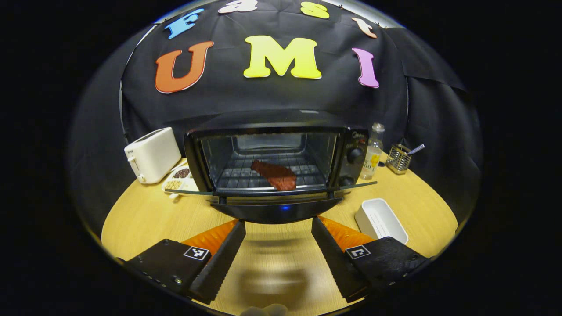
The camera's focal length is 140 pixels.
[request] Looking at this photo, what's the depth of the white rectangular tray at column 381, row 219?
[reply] 8 inches.
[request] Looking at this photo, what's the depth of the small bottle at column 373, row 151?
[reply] 12 inches.
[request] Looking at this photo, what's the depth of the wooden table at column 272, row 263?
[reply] 6 inches.
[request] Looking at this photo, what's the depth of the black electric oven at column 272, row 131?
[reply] 8 inches.
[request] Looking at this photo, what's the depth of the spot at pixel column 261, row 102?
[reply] 19 inches.
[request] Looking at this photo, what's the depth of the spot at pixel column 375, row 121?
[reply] 23 inches.
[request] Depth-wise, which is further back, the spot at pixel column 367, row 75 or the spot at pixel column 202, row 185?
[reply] The spot at pixel column 367, row 75.
